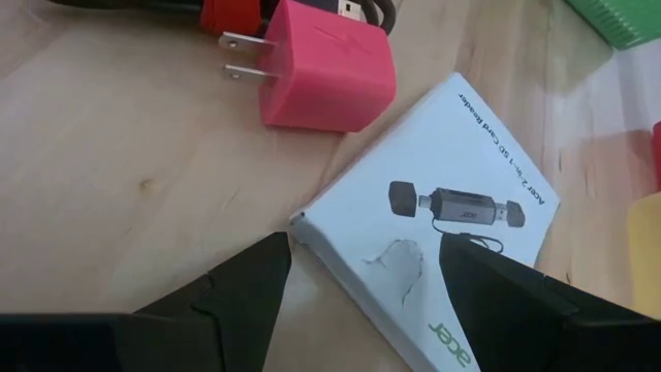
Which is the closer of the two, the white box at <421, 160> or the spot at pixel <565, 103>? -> the white box at <421, 160>
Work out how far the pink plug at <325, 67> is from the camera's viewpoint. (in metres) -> 0.092 metres
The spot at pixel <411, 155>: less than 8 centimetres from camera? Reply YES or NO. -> NO
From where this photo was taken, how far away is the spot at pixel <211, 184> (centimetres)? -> 9.6 centimetres
